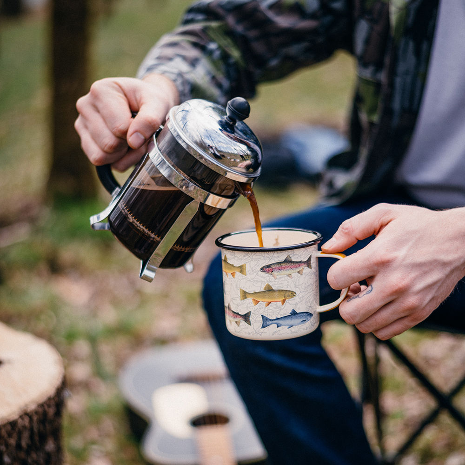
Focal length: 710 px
Which is nearer in depth, point (456, 58) or the black mug rim near (269, 248)? black mug rim near (269, 248)
Which is nearer in depth, point (332, 215) or the enamel mug near (273, 282)? enamel mug near (273, 282)
Estimate how far from the lens point (193, 184) is. (Unit: cm) Number only. 58.6
Camera distance of the french press near (181, 183)? (Unit: cm) Number only. 58.9
